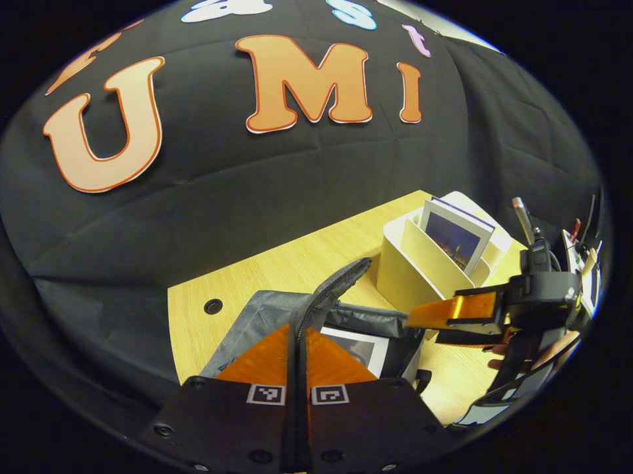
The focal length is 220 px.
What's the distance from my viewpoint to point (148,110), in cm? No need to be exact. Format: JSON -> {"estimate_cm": 22}
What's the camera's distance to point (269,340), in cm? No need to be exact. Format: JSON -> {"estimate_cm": 11}
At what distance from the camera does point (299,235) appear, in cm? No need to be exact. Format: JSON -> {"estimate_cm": 68}
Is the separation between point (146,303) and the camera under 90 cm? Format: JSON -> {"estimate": true}
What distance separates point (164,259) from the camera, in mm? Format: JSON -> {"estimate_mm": 455}
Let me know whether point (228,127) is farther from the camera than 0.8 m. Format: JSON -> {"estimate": false}
